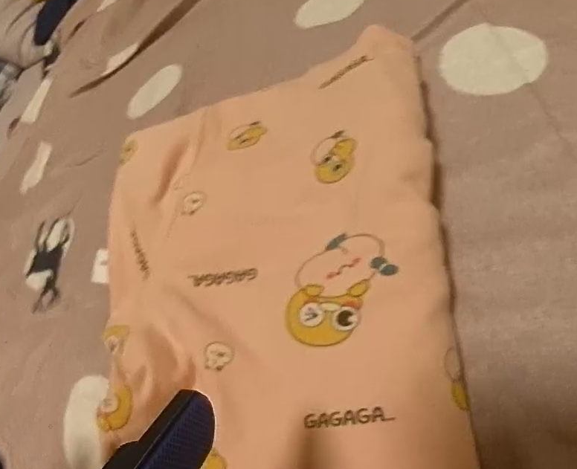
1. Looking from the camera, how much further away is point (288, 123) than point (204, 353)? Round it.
6 cm.
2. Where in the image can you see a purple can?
Not found.
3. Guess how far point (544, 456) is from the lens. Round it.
13 cm.
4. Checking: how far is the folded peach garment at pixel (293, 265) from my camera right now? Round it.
20 cm.
